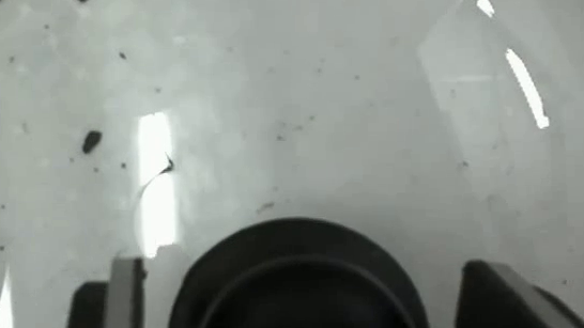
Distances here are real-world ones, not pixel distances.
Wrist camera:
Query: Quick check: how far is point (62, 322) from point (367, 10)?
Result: I get 11.7 cm.
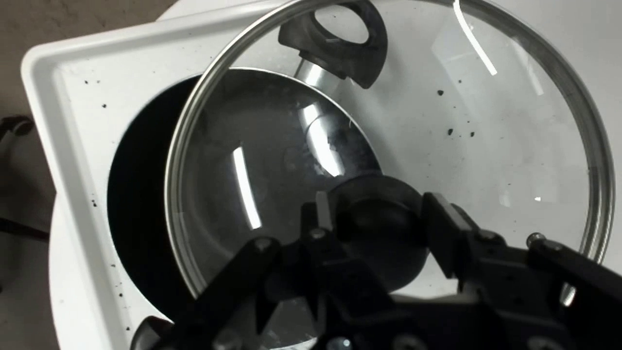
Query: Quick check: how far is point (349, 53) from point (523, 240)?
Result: I get 27.5 cm.
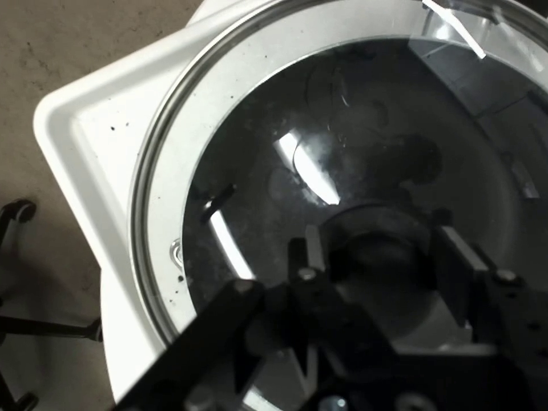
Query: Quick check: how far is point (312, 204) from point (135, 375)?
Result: I get 33.1 cm.
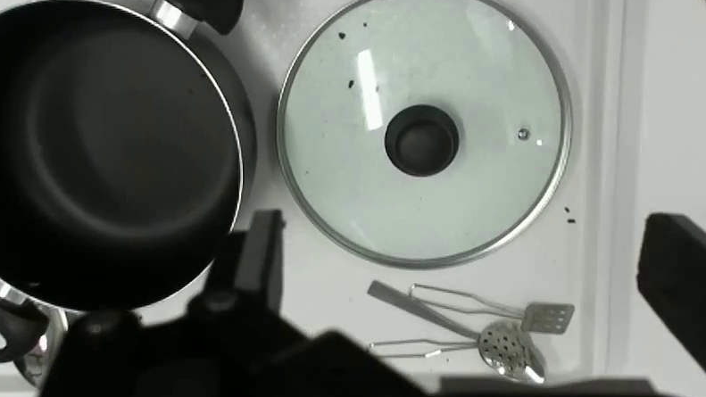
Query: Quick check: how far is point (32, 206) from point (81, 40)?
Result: I get 15.9 cm.
